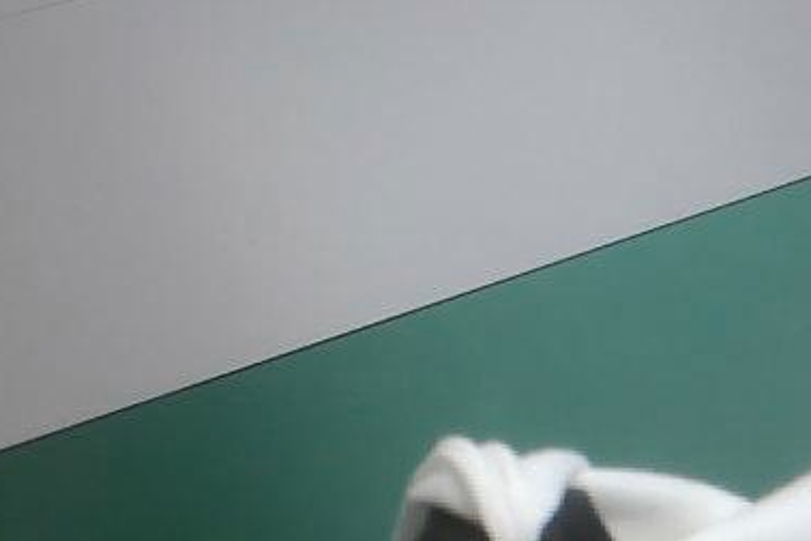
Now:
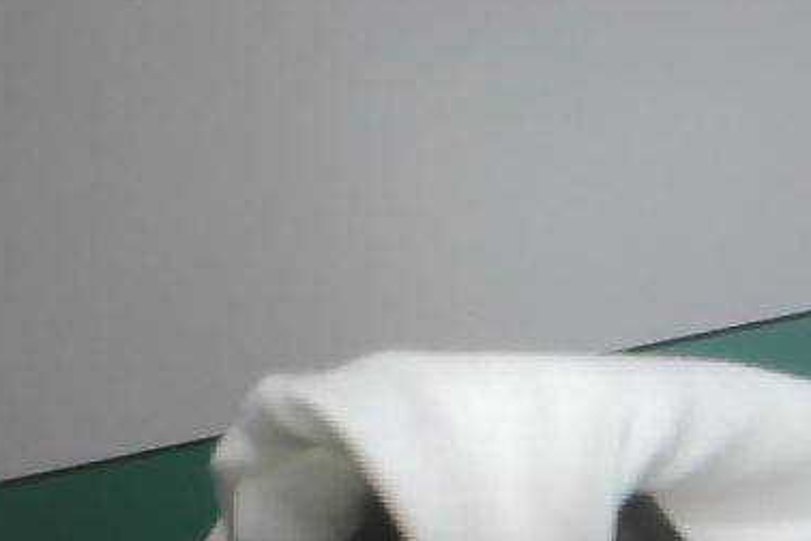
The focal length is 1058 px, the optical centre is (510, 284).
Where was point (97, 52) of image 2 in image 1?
[28, 180]
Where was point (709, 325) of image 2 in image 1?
[411, 309]
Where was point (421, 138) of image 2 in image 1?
[243, 216]
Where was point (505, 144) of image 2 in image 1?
[294, 215]
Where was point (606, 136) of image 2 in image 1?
[354, 203]
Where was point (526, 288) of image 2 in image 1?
[311, 301]
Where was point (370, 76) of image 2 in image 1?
[207, 178]
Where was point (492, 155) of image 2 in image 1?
[287, 222]
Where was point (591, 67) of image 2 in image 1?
[343, 159]
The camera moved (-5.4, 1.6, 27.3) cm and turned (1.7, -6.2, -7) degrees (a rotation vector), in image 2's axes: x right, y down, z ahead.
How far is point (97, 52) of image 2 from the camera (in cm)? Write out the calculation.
Same point in image 1: (28, 180)
Lens distortion: small
Without the rotation = (28, 180) rotated by (-1.7, 6.2, 7) degrees = (175, 167)
Disparity in y = 167 - 52 = 115 px
Pixels from centre = 167 - 284 = -117 px
Depth = (focal length * move down - pixels from centre * move ahead) / disparity = (1058 * 1.6 - (-117) * 27.3) / 115 = (1692.8 - (-3194.1)) / 115 = 4886.9 / 115 = 42.5 cm
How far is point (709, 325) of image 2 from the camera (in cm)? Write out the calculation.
Same point in image 1: (411, 309)
Lens distortion: small
Without the rotation = (411, 309) rotated by (-1.7, 6.2, 7) degrees = (521, 335)
Disparity in x = 521 - 709 = -188 px
Pixels from centre = 521 - 510 = 11 px
Depth = (focal length * move right - pixels from centre * move ahead) / disparity = (1058 * (-5.4) - 11 * 27.3) / (-188) = (-5713.2 - 300.3) / (-188) = -6013.5 / (-188) = 32.0 cm
